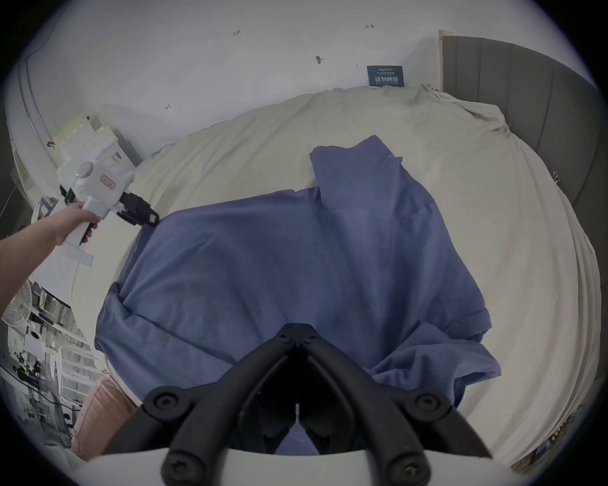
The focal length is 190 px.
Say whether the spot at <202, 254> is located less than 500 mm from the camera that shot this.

yes

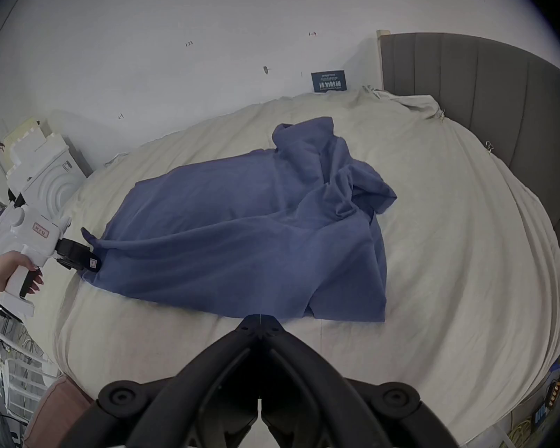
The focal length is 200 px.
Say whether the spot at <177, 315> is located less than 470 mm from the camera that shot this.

yes

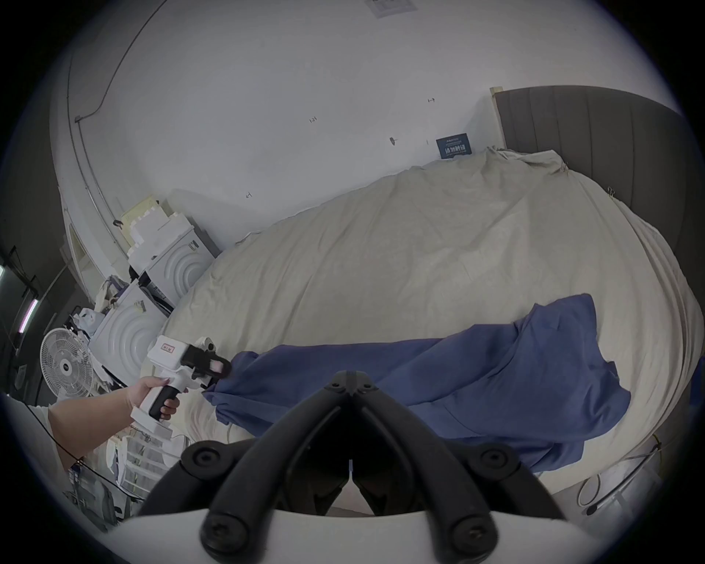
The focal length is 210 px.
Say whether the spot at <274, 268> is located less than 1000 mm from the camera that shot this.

yes

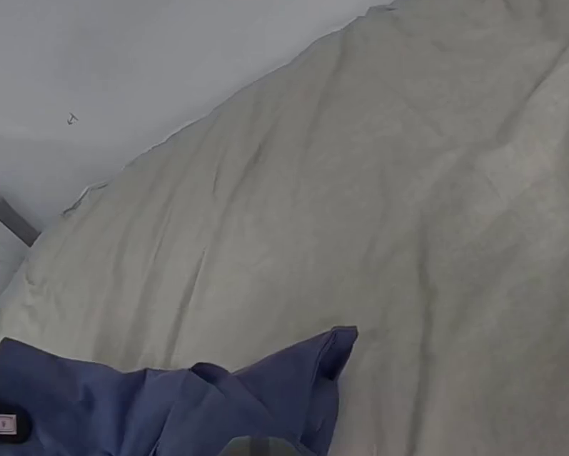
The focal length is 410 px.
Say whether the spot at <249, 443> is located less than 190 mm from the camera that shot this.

yes

